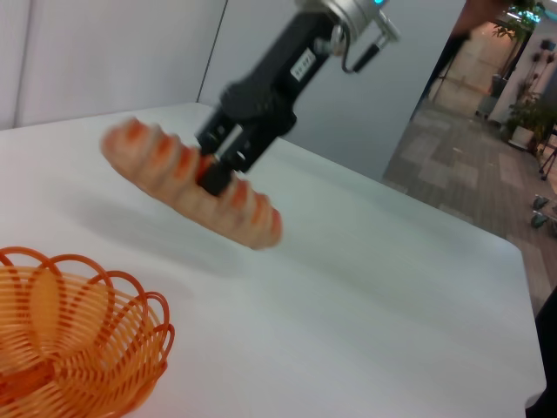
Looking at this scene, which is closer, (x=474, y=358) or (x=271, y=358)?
(x=271, y=358)

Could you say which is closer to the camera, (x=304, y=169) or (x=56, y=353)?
(x=56, y=353)

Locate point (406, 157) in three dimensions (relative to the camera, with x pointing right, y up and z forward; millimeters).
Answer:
(944, 385, 3769)

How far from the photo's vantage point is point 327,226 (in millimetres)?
603

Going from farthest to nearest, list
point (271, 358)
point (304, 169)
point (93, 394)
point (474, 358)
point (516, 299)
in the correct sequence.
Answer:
1. point (304, 169)
2. point (516, 299)
3. point (474, 358)
4. point (271, 358)
5. point (93, 394)

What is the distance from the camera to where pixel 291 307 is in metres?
0.429

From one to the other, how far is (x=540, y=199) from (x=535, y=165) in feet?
4.903

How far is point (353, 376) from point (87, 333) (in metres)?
0.187

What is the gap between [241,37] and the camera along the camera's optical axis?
85.3 centimetres

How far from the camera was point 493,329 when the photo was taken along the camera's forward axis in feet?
1.690

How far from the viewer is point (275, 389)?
1.114 feet

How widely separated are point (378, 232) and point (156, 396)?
1.299 ft

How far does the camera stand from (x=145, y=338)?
0.922ft

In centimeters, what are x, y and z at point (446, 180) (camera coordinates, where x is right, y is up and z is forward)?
(116.7, 20.6, 357.2)

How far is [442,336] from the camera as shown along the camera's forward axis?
0.469 meters

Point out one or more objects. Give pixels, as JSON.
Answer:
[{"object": "small white label", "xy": [302, 62]}]

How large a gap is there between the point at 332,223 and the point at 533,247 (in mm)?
2672

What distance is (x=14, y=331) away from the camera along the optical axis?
0.933 ft
